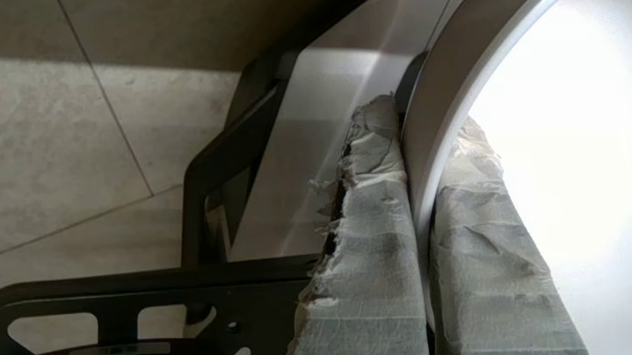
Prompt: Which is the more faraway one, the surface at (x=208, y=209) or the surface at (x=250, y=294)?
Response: The surface at (x=208, y=209)

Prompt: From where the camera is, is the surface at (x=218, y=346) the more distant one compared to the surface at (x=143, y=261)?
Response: No

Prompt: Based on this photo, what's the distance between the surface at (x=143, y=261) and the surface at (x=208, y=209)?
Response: 27.6 centimeters

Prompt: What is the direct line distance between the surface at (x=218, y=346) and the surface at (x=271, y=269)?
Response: 4.7 centimeters

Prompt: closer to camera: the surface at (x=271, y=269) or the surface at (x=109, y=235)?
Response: The surface at (x=271, y=269)

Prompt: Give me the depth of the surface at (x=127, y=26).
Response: 62.9 centimeters

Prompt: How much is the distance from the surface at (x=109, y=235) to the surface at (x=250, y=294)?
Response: 46.5 centimeters

